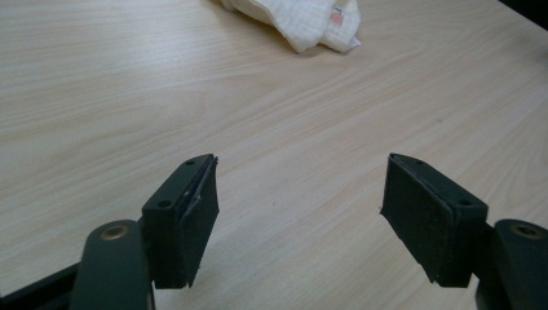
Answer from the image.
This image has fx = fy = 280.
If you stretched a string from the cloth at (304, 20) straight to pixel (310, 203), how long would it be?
16.2 cm
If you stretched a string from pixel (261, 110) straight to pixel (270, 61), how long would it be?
5.8 cm
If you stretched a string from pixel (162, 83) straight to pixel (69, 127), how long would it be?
6.2 cm
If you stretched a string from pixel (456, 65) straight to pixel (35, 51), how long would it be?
39.0 cm
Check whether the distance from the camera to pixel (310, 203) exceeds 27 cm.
No
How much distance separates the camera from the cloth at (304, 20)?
24.0 cm
